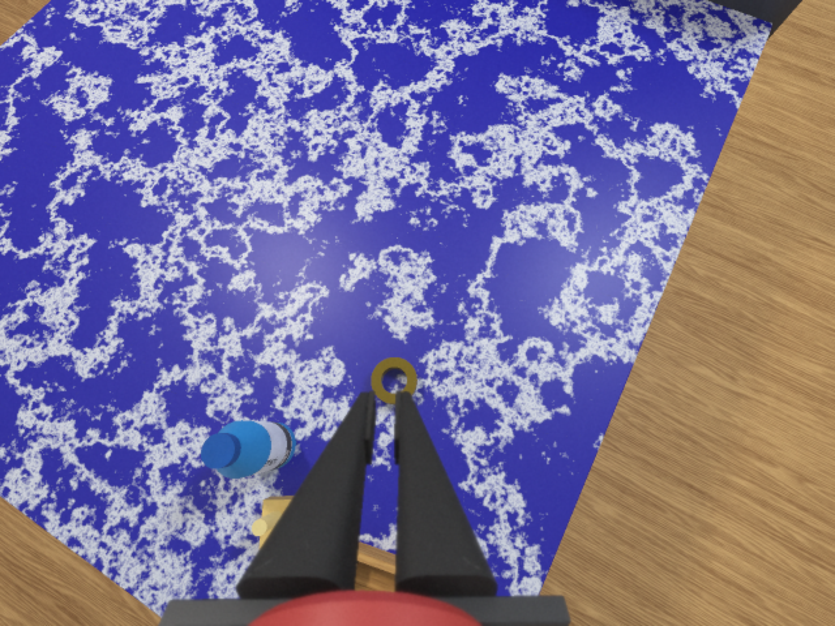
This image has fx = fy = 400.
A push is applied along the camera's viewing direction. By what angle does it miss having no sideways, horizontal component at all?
17°
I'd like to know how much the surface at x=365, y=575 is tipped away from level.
0°
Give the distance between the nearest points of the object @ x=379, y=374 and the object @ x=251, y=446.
110 mm
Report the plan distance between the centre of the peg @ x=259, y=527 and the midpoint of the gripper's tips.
180 mm
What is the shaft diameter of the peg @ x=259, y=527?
15 mm
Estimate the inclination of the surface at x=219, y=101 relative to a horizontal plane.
0°
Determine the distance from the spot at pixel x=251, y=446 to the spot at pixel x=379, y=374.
164 mm
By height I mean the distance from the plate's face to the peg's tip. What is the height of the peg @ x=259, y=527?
46 mm
